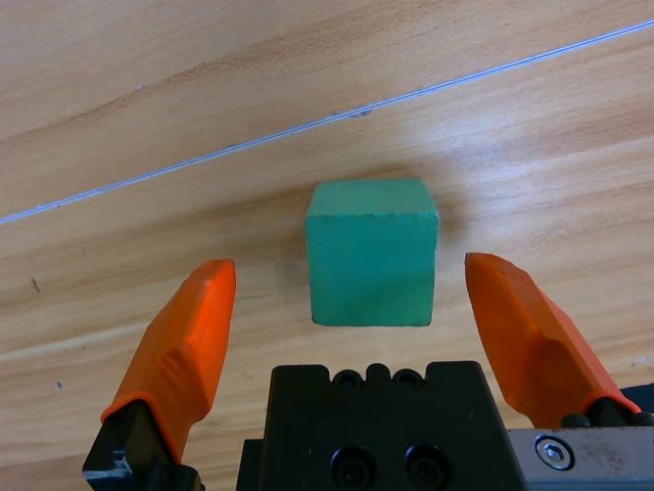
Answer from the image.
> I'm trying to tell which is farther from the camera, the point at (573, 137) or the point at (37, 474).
The point at (37, 474) is the more distant one.
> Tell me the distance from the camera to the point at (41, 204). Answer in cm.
The depth is 17.3 cm.
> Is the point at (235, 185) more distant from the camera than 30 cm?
nope
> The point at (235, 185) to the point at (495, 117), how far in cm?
Somewhere around 10.2 cm.
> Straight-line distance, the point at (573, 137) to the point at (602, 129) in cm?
Roughly 1.0 cm in a straight line.
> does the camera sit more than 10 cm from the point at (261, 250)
yep
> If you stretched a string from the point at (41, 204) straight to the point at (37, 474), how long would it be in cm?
Around 19.0 cm, point to point.
